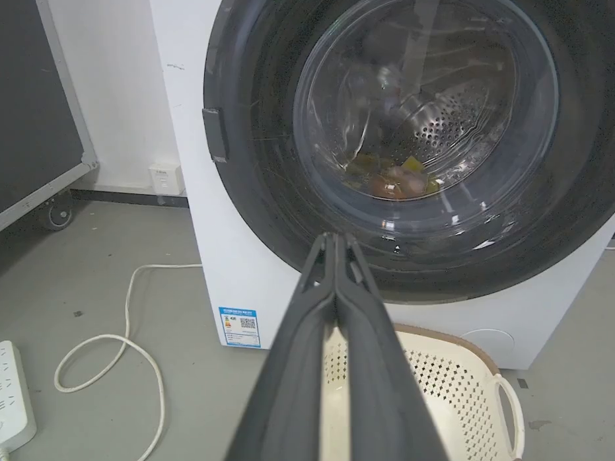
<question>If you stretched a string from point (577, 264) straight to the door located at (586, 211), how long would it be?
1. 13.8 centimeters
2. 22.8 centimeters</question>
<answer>1. 13.8 centimeters</answer>
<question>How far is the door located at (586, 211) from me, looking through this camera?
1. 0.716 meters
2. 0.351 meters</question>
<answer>2. 0.351 meters</answer>
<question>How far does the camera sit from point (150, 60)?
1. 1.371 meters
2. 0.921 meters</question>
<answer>2. 0.921 meters</answer>
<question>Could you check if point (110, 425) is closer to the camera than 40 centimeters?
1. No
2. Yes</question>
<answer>1. No</answer>
